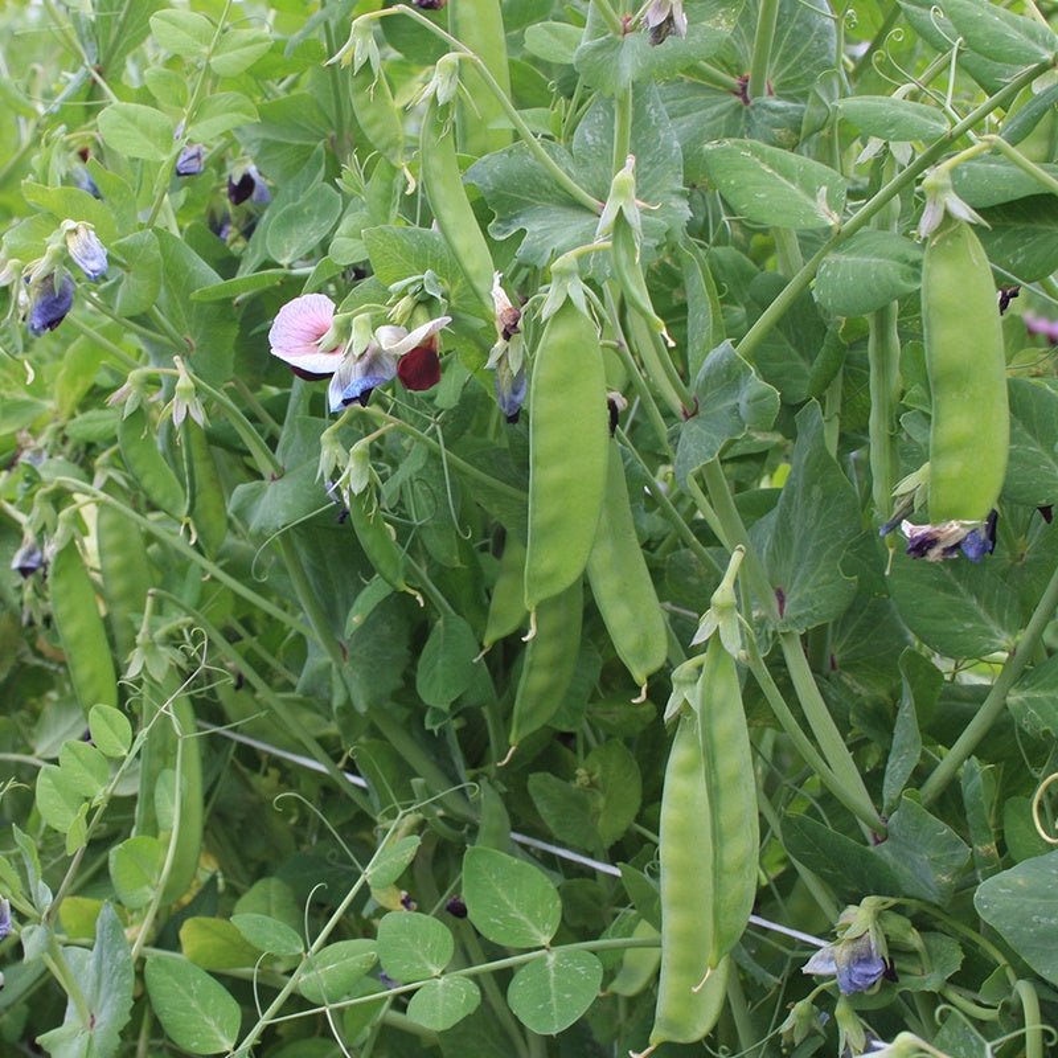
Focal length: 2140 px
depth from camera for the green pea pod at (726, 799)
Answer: around 529mm
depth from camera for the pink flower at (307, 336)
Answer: around 575mm
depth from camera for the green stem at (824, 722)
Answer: around 585mm
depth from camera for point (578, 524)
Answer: around 530mm
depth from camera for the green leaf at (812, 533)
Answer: around 594mm
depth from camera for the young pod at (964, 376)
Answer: around 512mm
